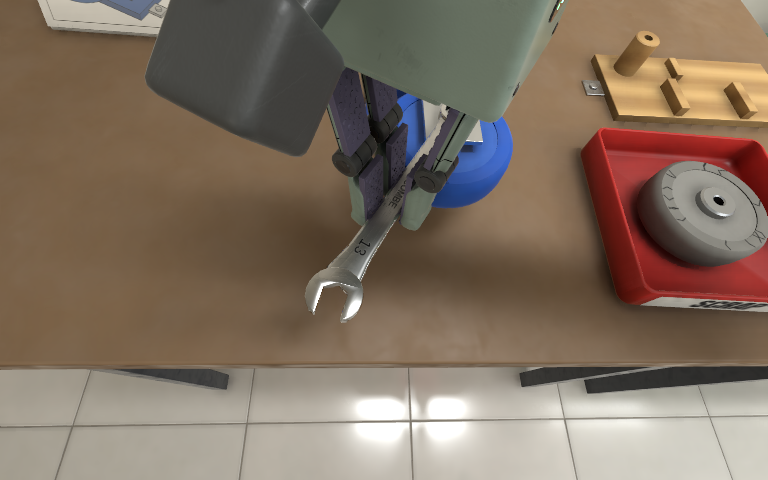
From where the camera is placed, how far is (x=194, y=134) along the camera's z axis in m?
0.355

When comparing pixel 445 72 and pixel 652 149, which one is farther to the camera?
pixel 652 149

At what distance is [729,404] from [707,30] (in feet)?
3.827

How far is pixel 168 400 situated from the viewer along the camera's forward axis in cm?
99.3

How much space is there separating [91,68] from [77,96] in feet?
0.136

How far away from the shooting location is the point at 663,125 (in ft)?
1.336

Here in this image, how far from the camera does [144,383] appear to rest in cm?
100.7

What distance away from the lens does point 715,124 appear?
41.1cm

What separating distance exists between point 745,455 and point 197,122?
5.223ft

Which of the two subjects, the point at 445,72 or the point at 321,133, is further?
the point at 321,133

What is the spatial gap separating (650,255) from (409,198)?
0.271 meters

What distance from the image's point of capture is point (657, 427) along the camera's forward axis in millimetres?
1051

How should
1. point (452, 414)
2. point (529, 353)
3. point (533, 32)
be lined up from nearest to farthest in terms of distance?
1. point (533, 32)
2. point (529, 353)
3. point (452, 414)

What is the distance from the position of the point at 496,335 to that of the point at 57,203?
1.287 feet

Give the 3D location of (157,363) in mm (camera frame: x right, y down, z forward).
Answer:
(-167, 91, 263)

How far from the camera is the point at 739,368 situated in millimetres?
650

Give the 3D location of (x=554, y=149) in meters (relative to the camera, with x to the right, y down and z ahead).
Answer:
(0.181, -0.096, 0.380)

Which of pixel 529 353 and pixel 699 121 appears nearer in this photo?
pixel 529 353

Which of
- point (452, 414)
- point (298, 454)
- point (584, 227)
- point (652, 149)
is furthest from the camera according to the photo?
point (452, 414)

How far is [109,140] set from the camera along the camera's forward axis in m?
0.345

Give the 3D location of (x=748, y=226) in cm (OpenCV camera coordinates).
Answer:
(31.3, -1.2, 30.7)

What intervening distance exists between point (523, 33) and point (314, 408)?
3.575 feet

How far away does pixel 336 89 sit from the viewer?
138 millimetres
